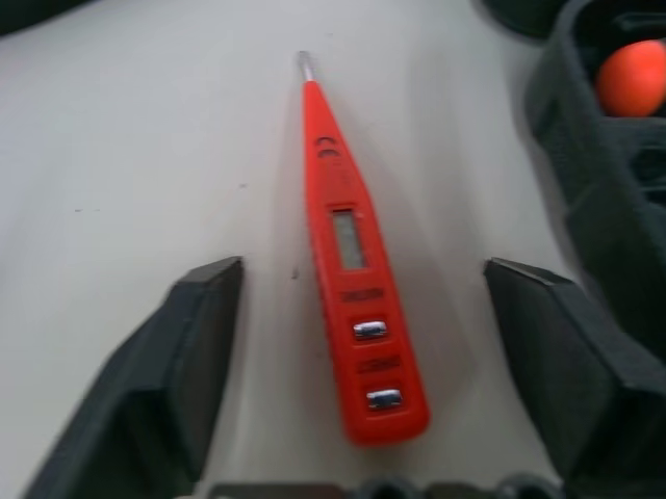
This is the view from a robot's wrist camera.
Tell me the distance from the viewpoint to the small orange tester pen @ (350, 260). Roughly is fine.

92 mm

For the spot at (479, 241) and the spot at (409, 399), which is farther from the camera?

the spot at (479, 241)

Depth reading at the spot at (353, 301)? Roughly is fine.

87 mm

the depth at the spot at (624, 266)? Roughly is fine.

89 mm

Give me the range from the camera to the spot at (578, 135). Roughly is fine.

102 mm

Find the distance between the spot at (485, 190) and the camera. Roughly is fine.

117 mm

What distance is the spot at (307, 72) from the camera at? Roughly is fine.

129 mm

